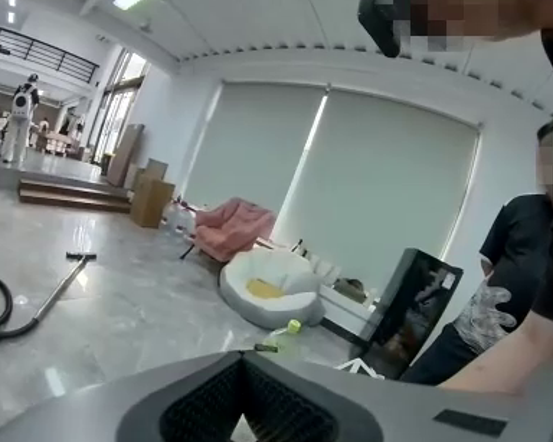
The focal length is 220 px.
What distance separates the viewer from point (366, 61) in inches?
82.38

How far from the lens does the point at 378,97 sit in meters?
2.32

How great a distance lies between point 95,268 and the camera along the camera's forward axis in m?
1.31

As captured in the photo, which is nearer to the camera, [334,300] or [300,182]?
[334,300]

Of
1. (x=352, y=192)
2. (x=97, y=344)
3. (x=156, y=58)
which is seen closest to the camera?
(x=97, y=344)

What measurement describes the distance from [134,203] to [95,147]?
450.4 cm

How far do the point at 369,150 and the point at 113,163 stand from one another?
14.365 feet

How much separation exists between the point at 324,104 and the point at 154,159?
2.84m

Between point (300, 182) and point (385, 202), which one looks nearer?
point (385, 202)

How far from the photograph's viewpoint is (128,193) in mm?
3326

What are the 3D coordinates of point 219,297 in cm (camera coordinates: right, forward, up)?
(-49.7, 181.0, -68.2)

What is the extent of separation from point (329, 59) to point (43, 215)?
3687mm

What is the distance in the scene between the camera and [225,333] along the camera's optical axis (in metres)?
1.35

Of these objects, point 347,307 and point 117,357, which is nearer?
point 117,357

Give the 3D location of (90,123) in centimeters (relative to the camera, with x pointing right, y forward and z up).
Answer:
(-583.7, 525.6, 341.5)

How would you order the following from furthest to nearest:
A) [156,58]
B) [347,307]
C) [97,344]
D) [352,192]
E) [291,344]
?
[156,58]
[352,192]
[347,307]
[97,344]
[291,344]

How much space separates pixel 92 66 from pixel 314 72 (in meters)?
7.98

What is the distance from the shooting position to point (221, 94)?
3.19m

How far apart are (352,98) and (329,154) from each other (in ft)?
2.47

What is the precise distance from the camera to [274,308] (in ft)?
5.27

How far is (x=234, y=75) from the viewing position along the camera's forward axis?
9.803 ft

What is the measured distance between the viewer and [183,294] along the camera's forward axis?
159.5cm

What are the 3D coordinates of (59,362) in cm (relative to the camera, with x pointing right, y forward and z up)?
(-91.8, 53.2, -60.2)
